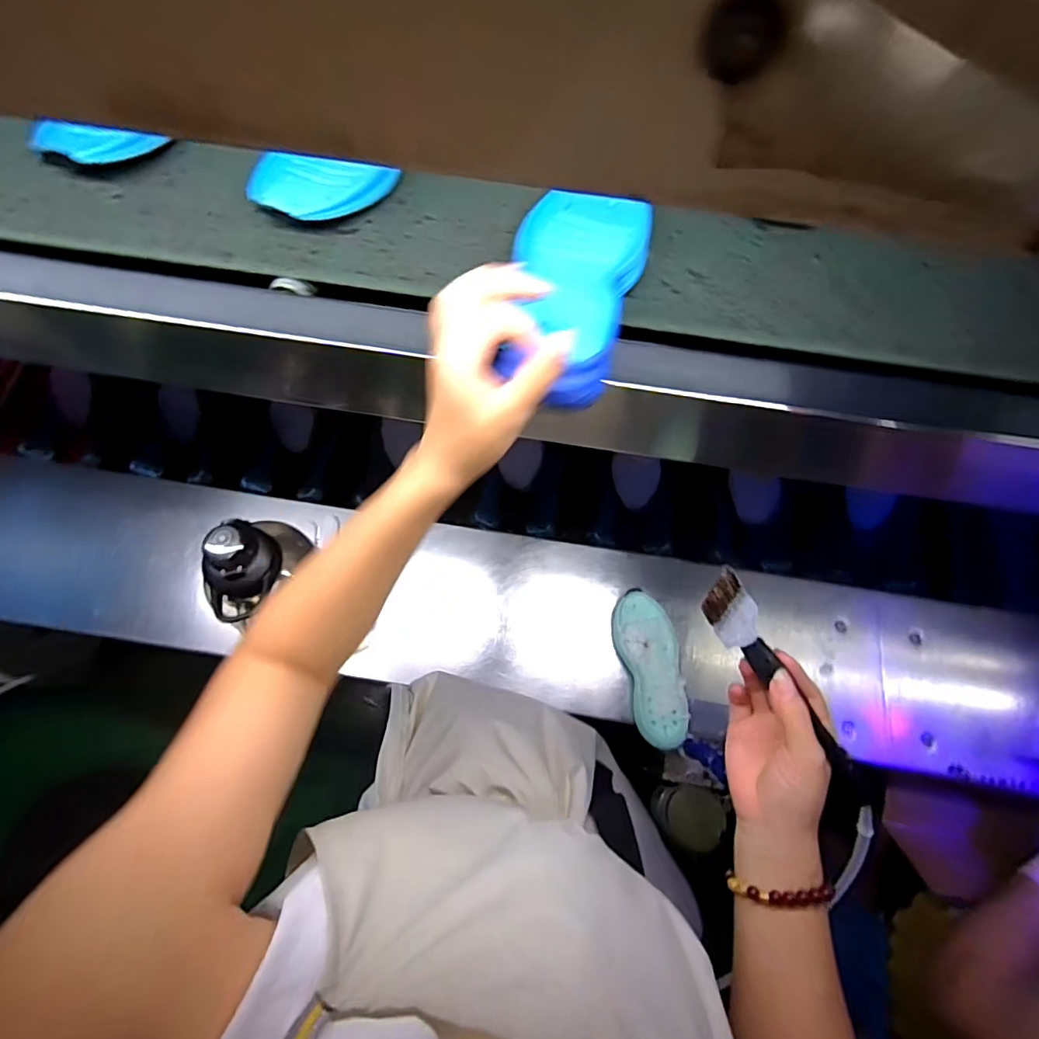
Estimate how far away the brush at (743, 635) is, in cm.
35.0
